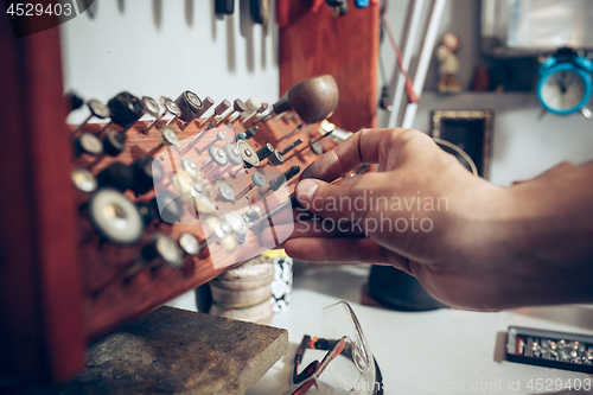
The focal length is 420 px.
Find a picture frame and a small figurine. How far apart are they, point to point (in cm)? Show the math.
Picture frame: pixel (466, 137), depth ≈ 78.2 cm
Small figurine: pixel (448, 64), depth ≈ 73.9 cm
Difference across the image ≈ 13.0 cm
Depth difference = 78.2 − 73.9 = 4.3 cm
Total distance = √(difference across the image² + depth difference²) = √(13.0² + 4.3²) = 13.7 cm
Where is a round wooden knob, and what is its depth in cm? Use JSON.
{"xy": [311, 99], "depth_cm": 33.0}
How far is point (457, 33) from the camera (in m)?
0.76
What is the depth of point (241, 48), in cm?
42.8
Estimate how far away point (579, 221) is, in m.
0.20
